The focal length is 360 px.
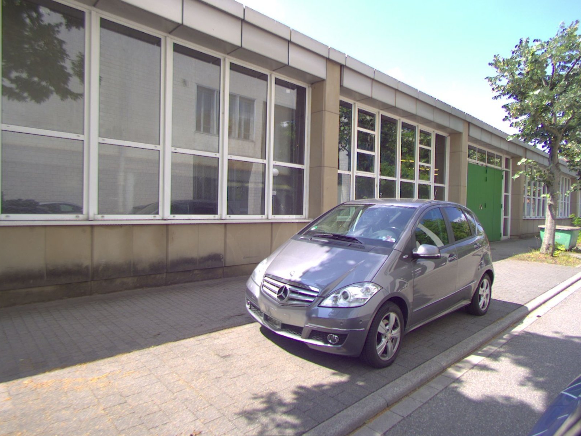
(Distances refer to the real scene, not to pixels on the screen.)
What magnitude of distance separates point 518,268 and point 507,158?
1237 cm

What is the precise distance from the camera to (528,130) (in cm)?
1262

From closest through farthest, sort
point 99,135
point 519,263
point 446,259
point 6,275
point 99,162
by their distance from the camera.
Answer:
point 446,259, point 6,275, point 99,135, point 99,162, point 519,263

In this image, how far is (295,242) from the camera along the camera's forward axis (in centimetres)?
433

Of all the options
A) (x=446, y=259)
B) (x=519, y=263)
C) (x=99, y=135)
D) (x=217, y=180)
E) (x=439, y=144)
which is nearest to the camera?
(x=446, y=259)

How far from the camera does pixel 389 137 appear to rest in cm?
1305

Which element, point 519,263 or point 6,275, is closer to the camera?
point 6,275

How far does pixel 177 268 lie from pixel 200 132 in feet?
8.63

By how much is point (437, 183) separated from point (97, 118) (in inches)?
449

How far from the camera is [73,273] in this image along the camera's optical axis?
203 inches

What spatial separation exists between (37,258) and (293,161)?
20.5 ft

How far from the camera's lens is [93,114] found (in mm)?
5390

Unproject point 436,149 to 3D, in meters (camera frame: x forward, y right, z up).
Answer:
(14.38, 5.78, 2.61)

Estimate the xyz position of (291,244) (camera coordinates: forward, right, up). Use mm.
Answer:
(4329, 13, -307)

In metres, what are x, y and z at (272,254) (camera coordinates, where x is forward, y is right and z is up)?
(4.35, -0.22, -0.42)

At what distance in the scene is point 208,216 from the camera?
681cm

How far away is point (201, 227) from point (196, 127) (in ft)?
6.38

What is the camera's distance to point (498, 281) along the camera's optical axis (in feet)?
24.6

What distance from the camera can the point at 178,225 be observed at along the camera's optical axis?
6248mm

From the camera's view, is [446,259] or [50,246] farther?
[50,246]

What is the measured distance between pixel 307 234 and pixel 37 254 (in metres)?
3.70

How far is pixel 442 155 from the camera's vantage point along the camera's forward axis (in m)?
13.4
